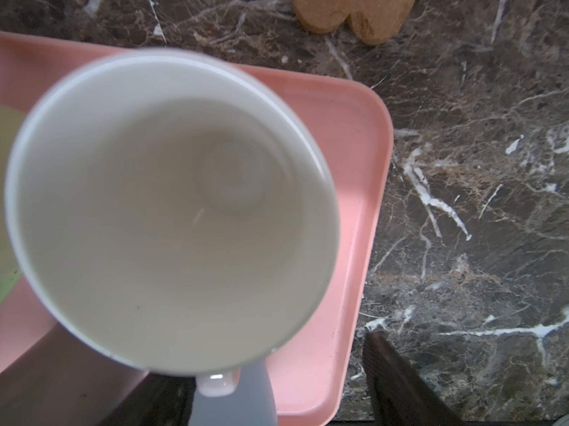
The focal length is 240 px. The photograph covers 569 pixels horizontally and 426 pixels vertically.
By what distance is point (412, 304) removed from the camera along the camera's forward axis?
0.203 meters

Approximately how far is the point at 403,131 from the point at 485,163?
0.223 ft

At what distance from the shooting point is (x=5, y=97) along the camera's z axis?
0.135 m

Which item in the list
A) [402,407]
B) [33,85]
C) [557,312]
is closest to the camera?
[402,407]

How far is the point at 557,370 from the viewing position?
0.240 metres

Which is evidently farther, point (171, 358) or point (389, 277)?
point (389, 277)

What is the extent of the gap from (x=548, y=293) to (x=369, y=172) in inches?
7.97

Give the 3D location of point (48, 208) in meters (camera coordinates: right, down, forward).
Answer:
(-0.061, -0.001, 0.061)

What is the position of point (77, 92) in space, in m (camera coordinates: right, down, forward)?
(-0.045, -0.024, 0.051)

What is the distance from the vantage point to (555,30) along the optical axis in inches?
6.06

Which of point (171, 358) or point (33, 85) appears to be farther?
point (33, 85)

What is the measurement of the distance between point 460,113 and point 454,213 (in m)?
0.067

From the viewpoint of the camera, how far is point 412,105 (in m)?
0.159

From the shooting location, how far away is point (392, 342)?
213 millimetres

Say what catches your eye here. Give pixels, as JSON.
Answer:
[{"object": "pale pink mug", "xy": [171, 206]}]

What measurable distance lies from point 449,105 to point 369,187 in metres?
0.073

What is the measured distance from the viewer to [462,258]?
19.5cm

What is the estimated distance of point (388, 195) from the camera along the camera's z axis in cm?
17.5
